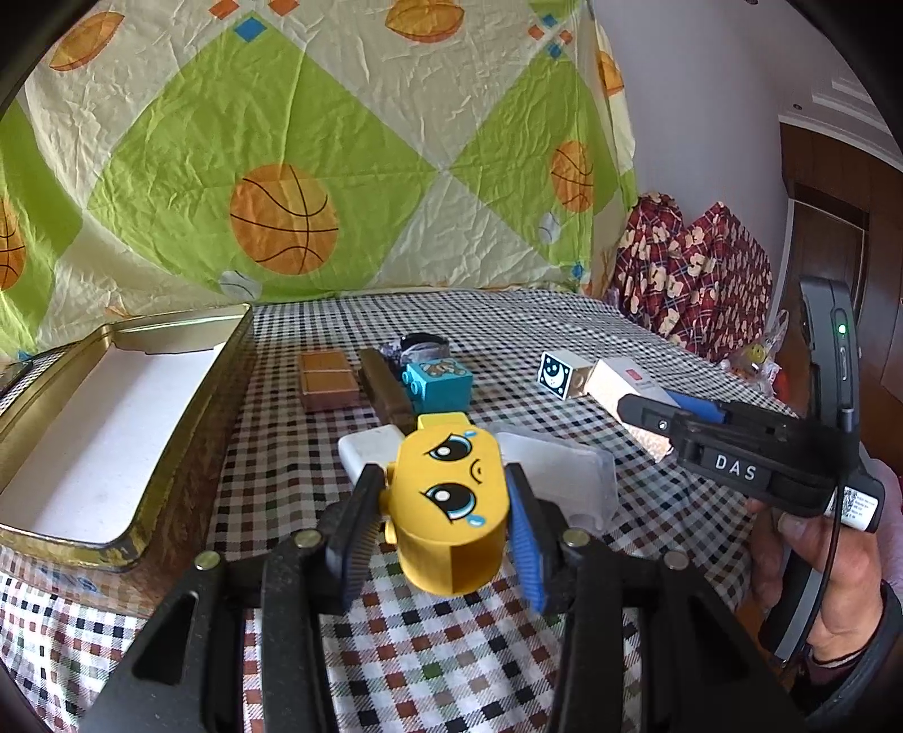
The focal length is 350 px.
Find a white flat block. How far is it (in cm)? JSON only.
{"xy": [367, 451], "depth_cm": 17.3}
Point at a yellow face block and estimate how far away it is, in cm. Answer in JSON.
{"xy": [449, 508], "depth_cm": 9.9}
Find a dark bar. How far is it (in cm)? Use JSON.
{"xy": [387, 392], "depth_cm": 22.5}
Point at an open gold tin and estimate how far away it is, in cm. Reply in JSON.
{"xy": [187, 406], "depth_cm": 13.4}
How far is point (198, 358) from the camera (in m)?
0.28
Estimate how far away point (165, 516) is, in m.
0.09
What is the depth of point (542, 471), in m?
0.17
